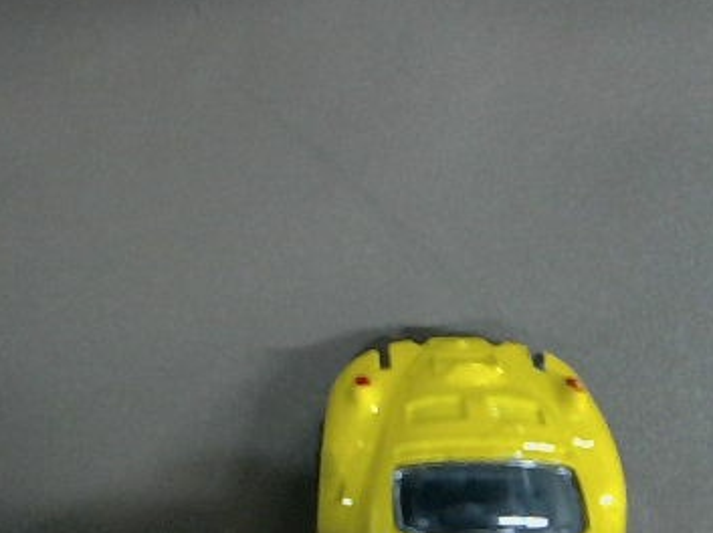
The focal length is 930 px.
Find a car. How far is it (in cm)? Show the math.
Position in the image: (469, 487)
Endpoints: (318, 516), (625, 516)
Size in pixels = 625 - 318 = 307 px
Actual size ≈ 4.4 cm
Distance from the camera = focal length * actual size / size in pixels = 930 * 4.4 / 307 = 13.3 cm
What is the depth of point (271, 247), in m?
0.164
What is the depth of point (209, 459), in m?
0.161
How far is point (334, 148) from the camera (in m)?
0.166
